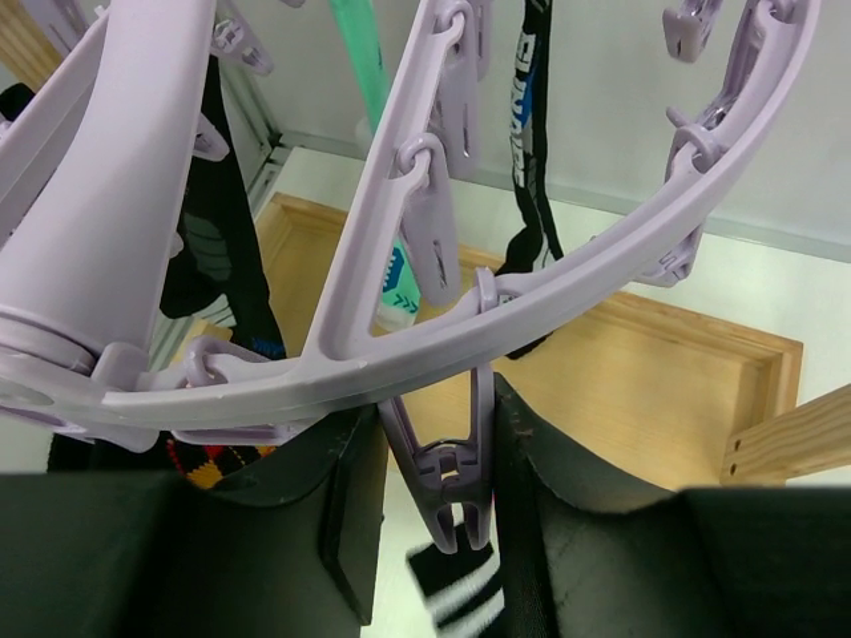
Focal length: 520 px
Q: From the camera, how far is the dangling clip peg at <452, 472>, in mm?
A: Seen from the camera, the dangling clip peg at <452, 472> lies at a depth of 124 mm.
Q: Sideways move to line up with the dangling clip peg at <452, 472>, please. Measure in mm.
A: Measured sideways from the fingers, the position of the dangling clip peg at <452, 472> is 4 mm right.
